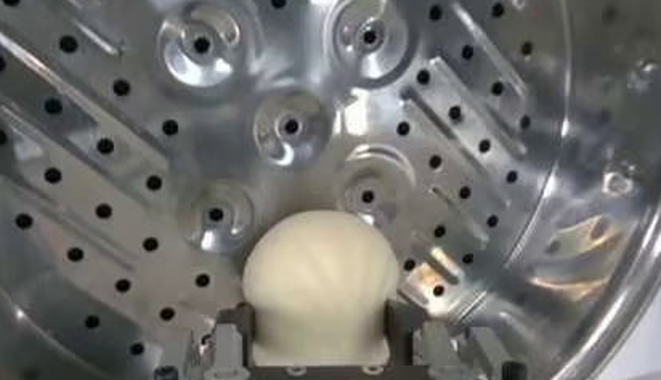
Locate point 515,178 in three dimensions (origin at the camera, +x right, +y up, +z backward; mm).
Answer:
(96, 6, -283)

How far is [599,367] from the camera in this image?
24.2cm

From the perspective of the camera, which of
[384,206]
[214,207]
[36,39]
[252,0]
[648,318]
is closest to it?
[36,39]

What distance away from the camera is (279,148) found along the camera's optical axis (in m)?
0.236

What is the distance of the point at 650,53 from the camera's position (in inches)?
8.75

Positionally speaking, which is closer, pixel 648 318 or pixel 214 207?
pixel 214 207

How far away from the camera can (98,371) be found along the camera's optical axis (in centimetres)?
23.3

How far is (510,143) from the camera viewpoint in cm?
27.5

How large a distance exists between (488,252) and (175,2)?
0.199 metres

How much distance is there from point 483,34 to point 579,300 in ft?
0.429

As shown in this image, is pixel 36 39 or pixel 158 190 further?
pixel 158 190

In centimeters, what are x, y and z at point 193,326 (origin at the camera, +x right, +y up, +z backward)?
(-6.6, -6.5, -24.8)

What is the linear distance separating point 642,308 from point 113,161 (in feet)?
0.767

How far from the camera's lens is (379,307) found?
22.8 cm

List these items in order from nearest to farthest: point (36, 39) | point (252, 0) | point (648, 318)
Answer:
point (36, 39)
point (252, 0)
point (648, 318)

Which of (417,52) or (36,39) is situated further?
(417,52)

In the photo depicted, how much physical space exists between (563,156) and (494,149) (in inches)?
1.48

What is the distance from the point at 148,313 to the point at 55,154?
0.272ft

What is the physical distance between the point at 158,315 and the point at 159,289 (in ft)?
0.043

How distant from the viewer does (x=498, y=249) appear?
0.289 metres

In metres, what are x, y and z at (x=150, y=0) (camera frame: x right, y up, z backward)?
(-0.070, 0.073, -0.200)

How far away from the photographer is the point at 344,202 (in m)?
0.254

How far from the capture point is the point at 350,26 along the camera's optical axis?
22.9 cm
